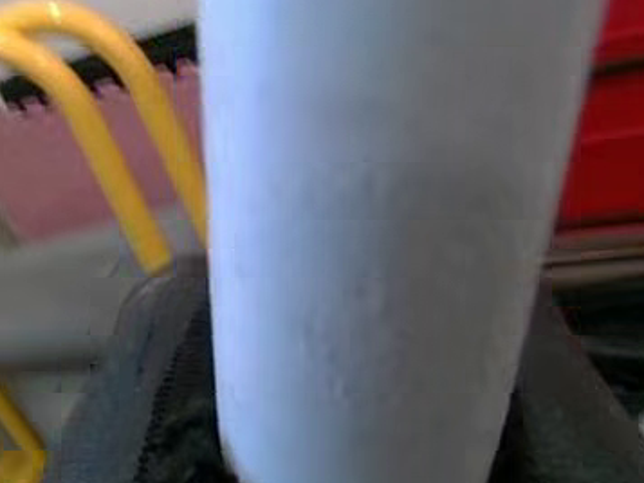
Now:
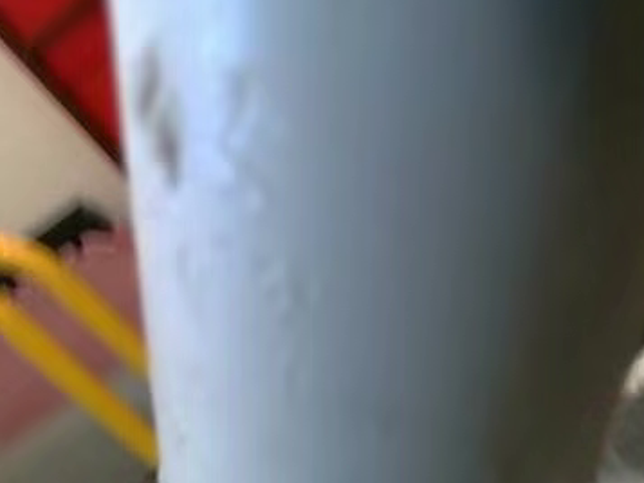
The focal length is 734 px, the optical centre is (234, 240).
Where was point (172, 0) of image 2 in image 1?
out of view
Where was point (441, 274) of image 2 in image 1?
out of view
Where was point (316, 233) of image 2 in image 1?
out of view
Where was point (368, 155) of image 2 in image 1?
out of view
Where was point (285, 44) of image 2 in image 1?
out of view
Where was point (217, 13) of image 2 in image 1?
out of view
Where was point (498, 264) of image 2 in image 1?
out of view
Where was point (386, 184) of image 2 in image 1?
out of view
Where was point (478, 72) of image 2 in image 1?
out of view
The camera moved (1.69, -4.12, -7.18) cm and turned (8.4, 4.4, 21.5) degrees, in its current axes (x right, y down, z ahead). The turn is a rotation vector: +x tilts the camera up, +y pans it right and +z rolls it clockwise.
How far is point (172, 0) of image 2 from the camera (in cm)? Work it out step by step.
In image 1: out of view, so can't triangulate
Estimated depth ≈ 4.7 cm
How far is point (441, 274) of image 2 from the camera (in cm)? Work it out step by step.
In image 1: out of view, so can't triangulate
Estimated depth ≈ 4.8 cm
